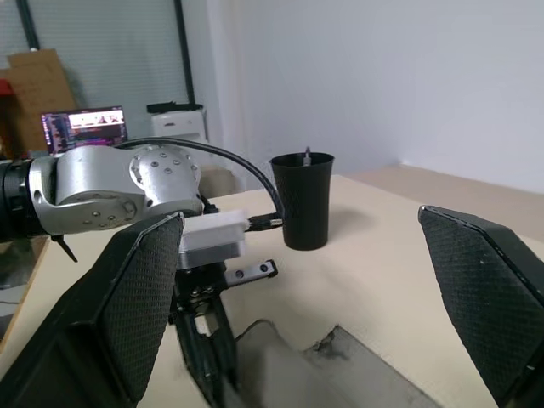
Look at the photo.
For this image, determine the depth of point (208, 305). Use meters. 0.258 meters, roughly.
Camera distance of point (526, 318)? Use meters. About 0.060 meters from the camera.
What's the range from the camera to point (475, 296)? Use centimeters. Approximately 7.4 centimeters.
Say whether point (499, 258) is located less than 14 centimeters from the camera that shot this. yes
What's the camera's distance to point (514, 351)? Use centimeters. Point (514, 351) sits about 6.3 centimeters away.
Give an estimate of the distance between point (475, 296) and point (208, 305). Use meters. 0.214 meters
